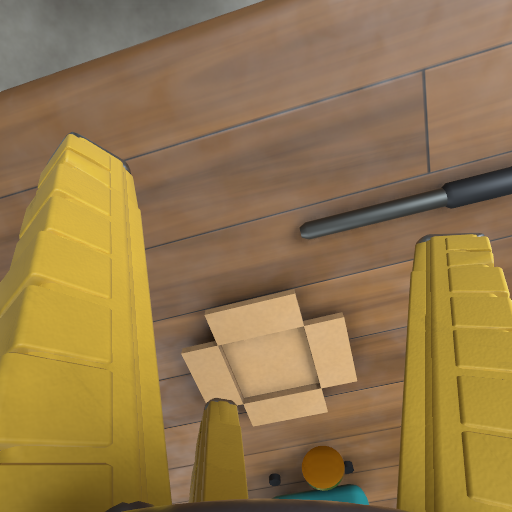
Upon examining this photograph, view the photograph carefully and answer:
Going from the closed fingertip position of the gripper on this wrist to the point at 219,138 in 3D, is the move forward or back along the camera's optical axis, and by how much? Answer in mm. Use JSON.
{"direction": "forward", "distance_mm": 145}

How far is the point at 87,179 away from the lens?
0.278ft

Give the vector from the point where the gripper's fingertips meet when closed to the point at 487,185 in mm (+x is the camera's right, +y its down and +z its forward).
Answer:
(184, -70, 143)

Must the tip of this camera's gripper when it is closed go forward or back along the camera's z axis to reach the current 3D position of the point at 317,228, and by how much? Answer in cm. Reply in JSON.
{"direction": "forward", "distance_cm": 16.5}

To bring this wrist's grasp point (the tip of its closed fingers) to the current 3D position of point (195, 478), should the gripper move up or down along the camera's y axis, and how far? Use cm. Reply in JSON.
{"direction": "down", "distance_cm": 6.4}

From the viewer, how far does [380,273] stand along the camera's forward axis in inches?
13.33

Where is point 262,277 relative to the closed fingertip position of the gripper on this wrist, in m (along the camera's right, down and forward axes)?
(0.006, 0.007, 0.205)

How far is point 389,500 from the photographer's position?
0.519m

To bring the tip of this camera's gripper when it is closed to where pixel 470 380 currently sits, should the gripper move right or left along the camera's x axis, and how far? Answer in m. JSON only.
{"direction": "right", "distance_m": 0.042}

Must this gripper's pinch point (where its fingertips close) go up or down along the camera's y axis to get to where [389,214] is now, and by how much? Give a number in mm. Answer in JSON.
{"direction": "up", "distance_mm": 48}

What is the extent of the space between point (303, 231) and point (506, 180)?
0.164m

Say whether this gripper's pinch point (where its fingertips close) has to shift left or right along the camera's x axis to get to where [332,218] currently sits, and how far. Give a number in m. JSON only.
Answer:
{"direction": "right", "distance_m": 0.066}

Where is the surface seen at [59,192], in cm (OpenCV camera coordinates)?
(-4.2, -1.4, 7.5)

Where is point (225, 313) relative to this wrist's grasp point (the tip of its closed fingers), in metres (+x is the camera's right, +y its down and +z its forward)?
(-0.029, 0.042, 0.203)

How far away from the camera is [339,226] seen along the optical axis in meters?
0.298

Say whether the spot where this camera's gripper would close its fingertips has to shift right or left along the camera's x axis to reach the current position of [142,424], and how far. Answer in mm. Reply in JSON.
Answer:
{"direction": "left", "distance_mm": 17}

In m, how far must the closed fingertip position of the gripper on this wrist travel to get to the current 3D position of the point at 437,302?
0.065

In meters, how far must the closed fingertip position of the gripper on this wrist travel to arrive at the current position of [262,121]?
0.183
